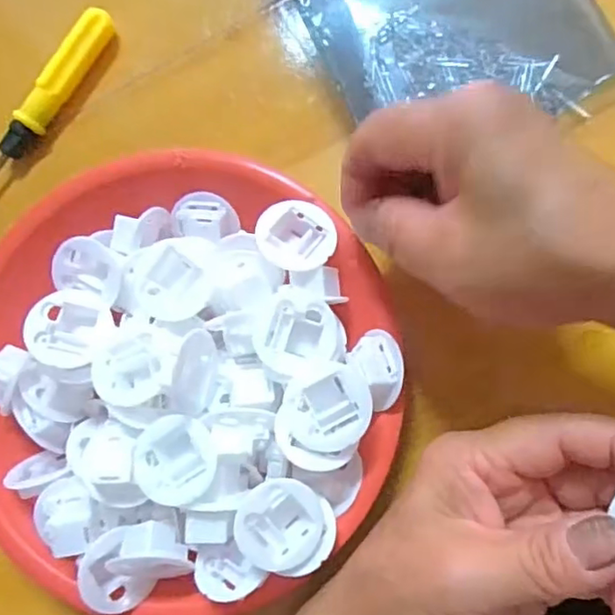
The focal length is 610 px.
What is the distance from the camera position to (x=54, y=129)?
1.025 ft

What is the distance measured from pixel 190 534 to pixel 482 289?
0.481 feet

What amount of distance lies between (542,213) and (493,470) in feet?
0.30

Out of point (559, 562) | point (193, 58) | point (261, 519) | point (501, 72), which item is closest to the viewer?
point (559, 562)

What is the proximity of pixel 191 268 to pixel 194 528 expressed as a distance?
0.10 meters

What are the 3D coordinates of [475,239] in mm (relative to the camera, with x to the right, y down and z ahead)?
(49, -20, 176)

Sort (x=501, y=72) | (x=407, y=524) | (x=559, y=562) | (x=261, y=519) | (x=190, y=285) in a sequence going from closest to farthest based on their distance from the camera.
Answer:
(x=559, y=562) → (x=407, y=524) → (x=261, y=519) → (x=190, y=285) → (x=501, y=72)

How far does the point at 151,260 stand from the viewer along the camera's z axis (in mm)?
250

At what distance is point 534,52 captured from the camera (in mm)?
276

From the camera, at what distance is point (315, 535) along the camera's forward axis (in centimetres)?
22.8

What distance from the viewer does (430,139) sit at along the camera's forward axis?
187 mm

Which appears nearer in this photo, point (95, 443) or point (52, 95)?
point (95, 443)

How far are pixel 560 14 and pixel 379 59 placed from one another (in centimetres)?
8.4

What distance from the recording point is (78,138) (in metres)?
0.32

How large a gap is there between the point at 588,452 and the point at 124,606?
0.19m

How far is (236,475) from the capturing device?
248 mm

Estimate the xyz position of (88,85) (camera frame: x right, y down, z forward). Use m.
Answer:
(-0.110, -0.112, 0.316)

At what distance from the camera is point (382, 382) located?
0.765 ft

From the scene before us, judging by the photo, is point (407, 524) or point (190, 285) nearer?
point (407, 524)

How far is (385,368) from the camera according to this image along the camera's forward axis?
0.779 feet

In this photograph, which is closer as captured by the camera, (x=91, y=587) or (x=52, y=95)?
(x=91, y=587)

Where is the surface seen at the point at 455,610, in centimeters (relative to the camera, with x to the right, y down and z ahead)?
(4.6, 9.5, 18.7)

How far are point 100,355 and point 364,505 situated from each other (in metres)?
0.12
